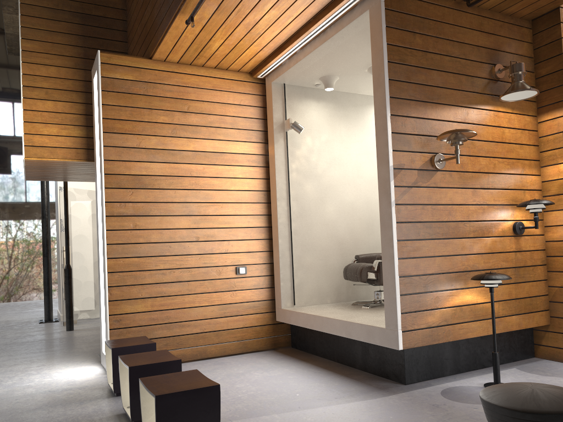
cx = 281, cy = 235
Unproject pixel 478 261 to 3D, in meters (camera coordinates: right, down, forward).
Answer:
(1.60, 0.22, 3.96)

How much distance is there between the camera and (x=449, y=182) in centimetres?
386

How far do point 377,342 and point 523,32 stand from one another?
10.1 ft

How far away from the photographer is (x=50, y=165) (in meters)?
5.81

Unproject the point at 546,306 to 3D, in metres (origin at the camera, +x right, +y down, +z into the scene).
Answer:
(2.36, 0.63, 4.32)

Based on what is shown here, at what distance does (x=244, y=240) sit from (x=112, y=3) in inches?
133

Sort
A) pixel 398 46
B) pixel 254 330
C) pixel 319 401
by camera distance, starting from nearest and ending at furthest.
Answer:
pixel 319 401, pixel 398 46, pixel 254 330

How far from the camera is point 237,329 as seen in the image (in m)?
5.16

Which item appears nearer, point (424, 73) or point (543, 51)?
point (424, 73)

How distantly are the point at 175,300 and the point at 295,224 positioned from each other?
1.52 m

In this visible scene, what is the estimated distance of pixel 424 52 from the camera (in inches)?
150

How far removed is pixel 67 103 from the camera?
561cm

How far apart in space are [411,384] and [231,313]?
2.08 meters

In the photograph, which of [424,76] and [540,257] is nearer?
[424,76]

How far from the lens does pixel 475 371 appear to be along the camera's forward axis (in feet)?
13.4

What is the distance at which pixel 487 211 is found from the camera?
4.04 meters

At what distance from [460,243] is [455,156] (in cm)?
71

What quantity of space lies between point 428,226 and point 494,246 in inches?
29.2

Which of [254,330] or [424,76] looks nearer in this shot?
[424,76]

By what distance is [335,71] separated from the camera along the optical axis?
5052mm

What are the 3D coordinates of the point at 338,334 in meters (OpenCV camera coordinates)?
(0.50, 0.87, 4.25)

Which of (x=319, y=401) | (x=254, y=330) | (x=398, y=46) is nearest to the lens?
(x=319, y=401)

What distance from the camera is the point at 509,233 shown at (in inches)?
163
